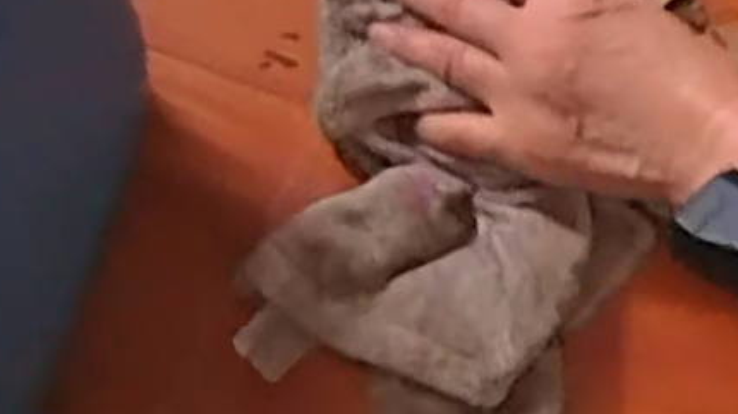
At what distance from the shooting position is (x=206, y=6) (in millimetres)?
528

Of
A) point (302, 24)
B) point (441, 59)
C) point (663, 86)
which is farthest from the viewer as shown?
point (302, 24)

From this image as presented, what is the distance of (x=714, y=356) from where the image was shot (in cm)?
47.2

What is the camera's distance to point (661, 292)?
1.570 ft

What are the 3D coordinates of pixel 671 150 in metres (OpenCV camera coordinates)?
(0.110, -0.021, 0.426)

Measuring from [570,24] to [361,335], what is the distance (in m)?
0.15

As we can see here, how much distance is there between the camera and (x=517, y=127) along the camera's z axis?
462mm

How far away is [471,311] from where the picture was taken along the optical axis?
1.530 ft

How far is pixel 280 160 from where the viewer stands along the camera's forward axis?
1.674 feet

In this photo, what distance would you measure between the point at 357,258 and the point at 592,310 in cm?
9.8

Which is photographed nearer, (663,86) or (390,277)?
(663,86)

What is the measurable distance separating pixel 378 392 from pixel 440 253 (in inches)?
2.39

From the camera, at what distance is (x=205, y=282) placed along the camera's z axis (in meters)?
0.49

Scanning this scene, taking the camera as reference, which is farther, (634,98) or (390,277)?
(390,277)

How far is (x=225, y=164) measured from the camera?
50.7cm

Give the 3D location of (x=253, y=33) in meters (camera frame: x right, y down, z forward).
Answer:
(-0.050, -0.076, 0.525)

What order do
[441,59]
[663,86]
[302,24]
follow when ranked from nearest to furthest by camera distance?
[663,86]
[441,59]
[302,24]

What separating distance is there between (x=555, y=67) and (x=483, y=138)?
0.150ft

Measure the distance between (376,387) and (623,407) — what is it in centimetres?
9.9

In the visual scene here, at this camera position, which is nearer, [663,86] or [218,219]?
[663,86]

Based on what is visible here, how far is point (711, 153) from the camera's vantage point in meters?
0.42

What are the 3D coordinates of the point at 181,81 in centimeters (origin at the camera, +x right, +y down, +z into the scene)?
(-7.9, -5.3, 51.4)

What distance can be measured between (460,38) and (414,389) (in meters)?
0.14
